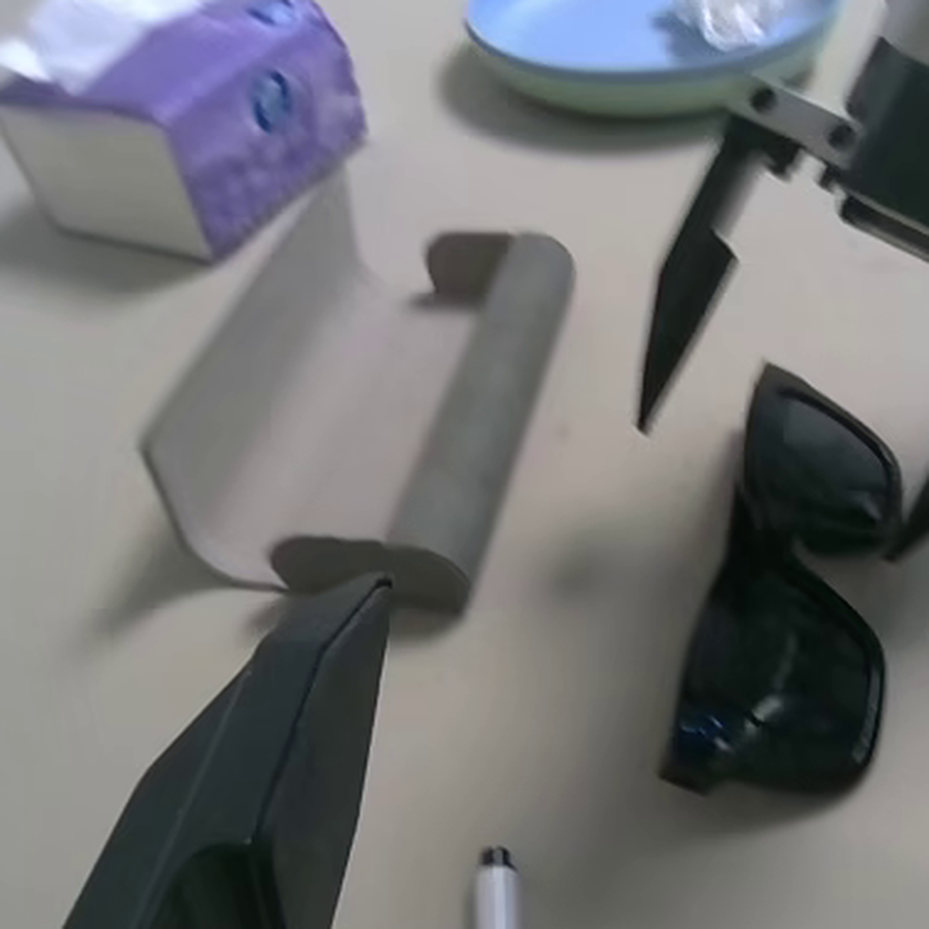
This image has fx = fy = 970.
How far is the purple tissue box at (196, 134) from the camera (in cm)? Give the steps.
Actual span ≈ 14.7 cm
Edge pixels: (39, 199), (350, 72)
Span in pixels = √((350 − 39)² + (199 − 72)²) = 336 px
Distance = focal length × actual span / span in pixels = 970 × 14.7 / 336 = 42.4 cm
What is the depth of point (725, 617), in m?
0.260
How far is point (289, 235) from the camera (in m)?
0.317
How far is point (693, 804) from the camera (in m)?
0.239
